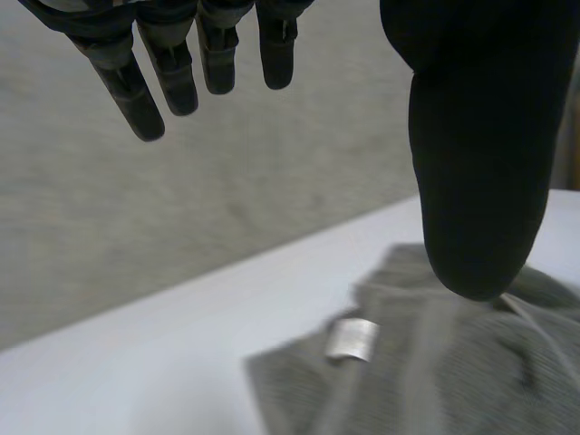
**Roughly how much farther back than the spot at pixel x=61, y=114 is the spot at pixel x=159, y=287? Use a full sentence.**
Depth-wise, the spot at pixel x=159, y=287 exceeds the spot at pixel x=61, y=114 by 4.6 in.

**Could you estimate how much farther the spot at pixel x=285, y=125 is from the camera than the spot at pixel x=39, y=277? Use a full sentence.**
In this image, the spot at pixel x=285, y=125 is behind the spot at pixel x=39, y=277 by roughly 6.3 in.

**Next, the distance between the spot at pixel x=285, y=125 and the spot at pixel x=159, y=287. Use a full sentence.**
The spot at pixel x=285, y=125 and the spot at pixel x=159, y=287 sit about 16.1 in from each other.

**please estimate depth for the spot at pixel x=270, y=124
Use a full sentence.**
The scene depth at the spot at pixel x=270, y=124 is 28.5 in.

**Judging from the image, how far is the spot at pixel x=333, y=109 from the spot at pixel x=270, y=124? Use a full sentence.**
The Euclidean distance from the spot at pixel x=333, y=109 to the spot at pixel x=270, y=124 measures 6.3 in.

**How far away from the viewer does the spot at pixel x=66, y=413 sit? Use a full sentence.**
Along the camera's viewing axis, the spot at pixel x=66, y=413 is 15.7 in out.

